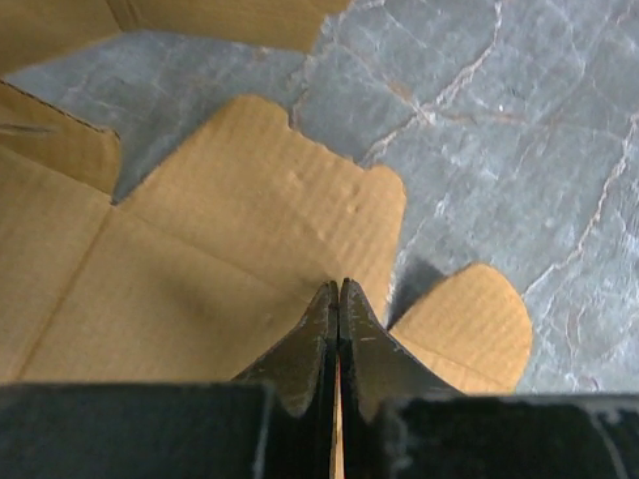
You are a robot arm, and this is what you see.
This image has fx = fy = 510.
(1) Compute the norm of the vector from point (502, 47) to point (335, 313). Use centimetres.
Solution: approximately 11.9 cm
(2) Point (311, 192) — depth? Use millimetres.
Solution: approximately 153 mm
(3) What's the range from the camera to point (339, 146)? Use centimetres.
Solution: approximately 16.5 cm
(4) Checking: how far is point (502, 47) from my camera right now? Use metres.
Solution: approximately 0.178 m
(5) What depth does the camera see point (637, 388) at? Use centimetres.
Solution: approximately 18.1 cm
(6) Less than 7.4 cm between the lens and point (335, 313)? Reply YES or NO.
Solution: NO
